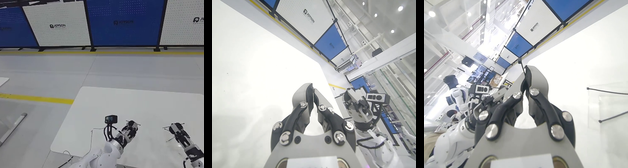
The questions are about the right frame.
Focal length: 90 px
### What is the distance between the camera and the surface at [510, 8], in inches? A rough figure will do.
Depth: 224 in.

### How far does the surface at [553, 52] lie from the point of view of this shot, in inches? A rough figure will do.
Roughly 21 in from the viewpoint.

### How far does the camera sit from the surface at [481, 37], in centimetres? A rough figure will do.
Roughly 620 cm from the viewpoint.

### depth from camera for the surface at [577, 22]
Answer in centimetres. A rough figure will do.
It's 168 cm away.

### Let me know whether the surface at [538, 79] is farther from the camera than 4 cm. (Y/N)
Y

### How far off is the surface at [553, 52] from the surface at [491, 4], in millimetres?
Somewhere around 7399 mm.

